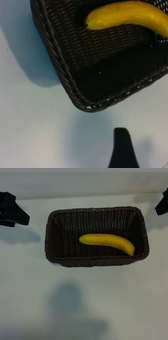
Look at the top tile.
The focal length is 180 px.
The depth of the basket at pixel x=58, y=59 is 7.0 inches.
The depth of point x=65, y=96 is 9.8 inches.
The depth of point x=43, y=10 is 6.8 inches.
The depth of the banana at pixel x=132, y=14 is 9.1 inches.
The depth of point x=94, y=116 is 10.6 inches.
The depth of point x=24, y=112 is 8.9 inches.
